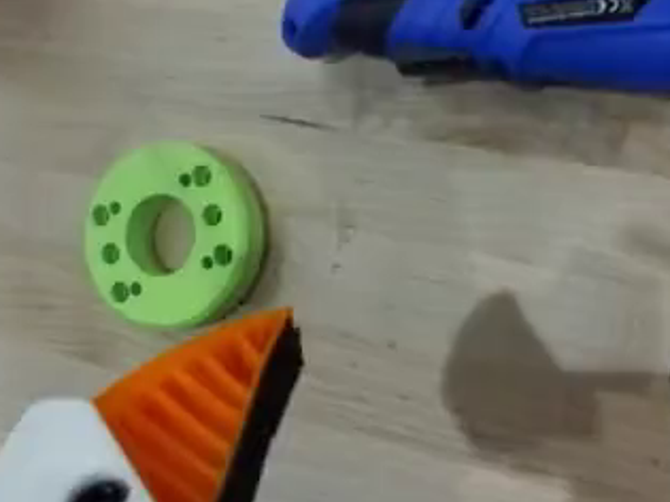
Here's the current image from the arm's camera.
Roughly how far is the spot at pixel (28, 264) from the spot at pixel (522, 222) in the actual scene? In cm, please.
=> about 26.4 cm
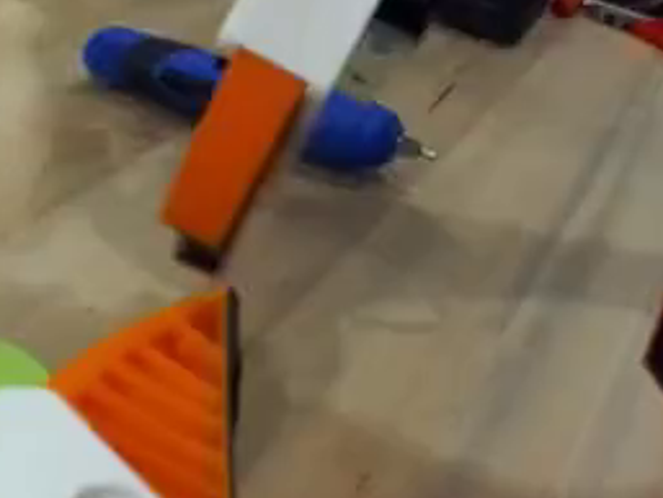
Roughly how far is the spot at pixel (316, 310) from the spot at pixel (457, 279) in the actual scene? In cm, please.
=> about 8.9 cm
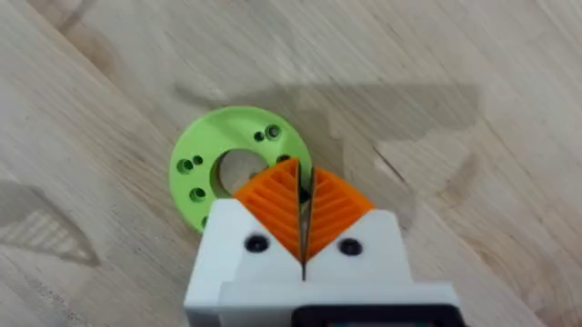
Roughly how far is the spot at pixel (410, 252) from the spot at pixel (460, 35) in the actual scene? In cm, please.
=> about 15.3 cm
